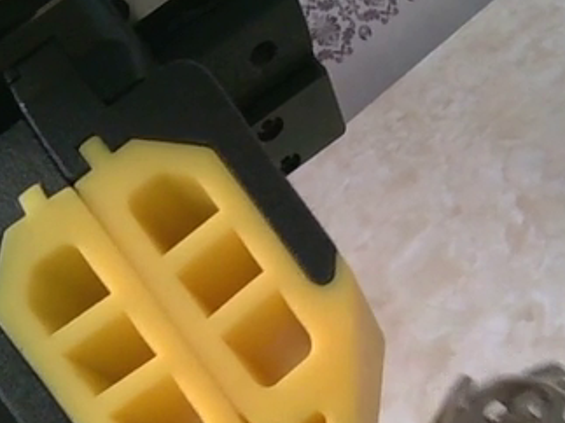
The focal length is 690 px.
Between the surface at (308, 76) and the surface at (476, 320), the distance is 26.8 centimeters.
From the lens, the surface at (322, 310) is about 9.6 centimeters away.
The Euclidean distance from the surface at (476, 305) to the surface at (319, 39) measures 39.5 centimeters.
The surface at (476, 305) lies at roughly 38.8 centimeters from the camera.
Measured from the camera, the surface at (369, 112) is 66.9 centimeters away.
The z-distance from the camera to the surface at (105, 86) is 10.5 centimeters.
